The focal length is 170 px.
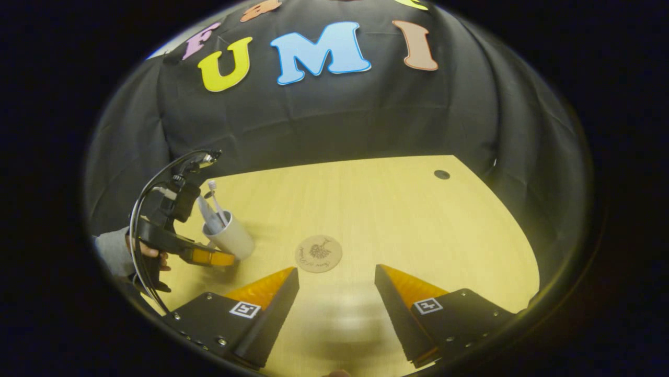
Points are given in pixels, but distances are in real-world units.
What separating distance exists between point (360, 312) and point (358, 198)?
0.984ft

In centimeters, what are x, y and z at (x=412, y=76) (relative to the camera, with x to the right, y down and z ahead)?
(27.9, -48.0, 41.4)

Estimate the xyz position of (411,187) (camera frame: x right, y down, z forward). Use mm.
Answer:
(210, -17, 427)

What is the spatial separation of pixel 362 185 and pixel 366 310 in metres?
0.357

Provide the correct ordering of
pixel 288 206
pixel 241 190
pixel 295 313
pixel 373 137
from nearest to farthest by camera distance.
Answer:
pixel 295 313 < pixel 288 206 < pixel 241 190 < pixel 373 137

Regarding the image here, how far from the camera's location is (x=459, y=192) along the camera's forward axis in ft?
1.222

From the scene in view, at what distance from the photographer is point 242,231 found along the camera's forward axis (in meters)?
0.286

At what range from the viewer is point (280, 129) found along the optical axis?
606mm

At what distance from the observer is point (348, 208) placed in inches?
15.56

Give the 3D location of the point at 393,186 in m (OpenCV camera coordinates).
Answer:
(0.161, -0.022, 0.444)

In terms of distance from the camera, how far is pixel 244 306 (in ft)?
0.214

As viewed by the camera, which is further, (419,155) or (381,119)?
(419,155)

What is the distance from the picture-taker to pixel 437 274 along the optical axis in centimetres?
21.7

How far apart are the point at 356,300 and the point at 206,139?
949mm

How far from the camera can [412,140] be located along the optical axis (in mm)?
585

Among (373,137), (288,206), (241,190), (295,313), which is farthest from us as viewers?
(373,137)

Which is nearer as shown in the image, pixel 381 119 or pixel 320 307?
pixel 320 307

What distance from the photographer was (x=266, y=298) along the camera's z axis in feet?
0.281

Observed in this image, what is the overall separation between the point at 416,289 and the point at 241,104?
0.812 metres

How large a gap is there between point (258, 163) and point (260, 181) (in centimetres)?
20.0

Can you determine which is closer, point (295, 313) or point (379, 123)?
point (295, 313)

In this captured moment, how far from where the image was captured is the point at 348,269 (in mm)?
261

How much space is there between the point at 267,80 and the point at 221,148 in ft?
1.410
